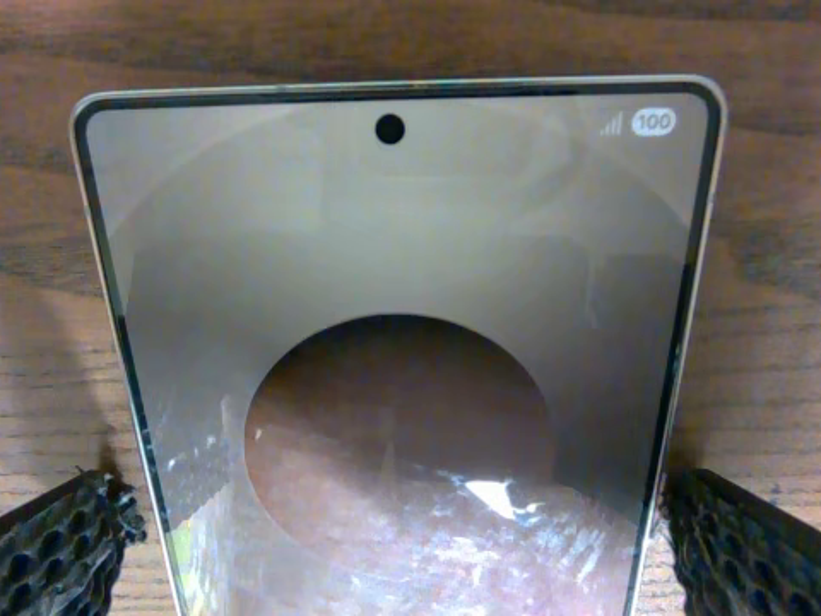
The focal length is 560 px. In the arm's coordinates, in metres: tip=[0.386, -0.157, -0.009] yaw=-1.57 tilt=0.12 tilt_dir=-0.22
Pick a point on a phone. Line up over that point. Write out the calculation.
Phone: pixel (399, 254)
Going straight down, the gripper lands at: (380, 504)
Offset right in the picture ≈ 0.002 m
Offset up in the picture ≈ 0.045 m
Picture right, in the arm's axes = (cos(yaw), sin(yaw)) = (cos(-1.57), sin(-1.57)) = (0.001, -1.000)
Picture up, in the arm's axes = (-sin(yaw), cos(yaw)) = (1.000, 0.001)
Move = offset right × picture right + offset up × picture up = 0.002 × (0.001, -1.000) + 0.045 × (1.000, 0.001) = (0.045, -0.002) m
Target = tip + move = (0.386, -0.157) + (0.045, -0.002) = (0.431, -0.159) m
Length of the move = √(0.045² + (-0.002)²) = 0.045 m
Lined up before the move (within 0.02 m)? 0.045 ≥ 0.02, so no
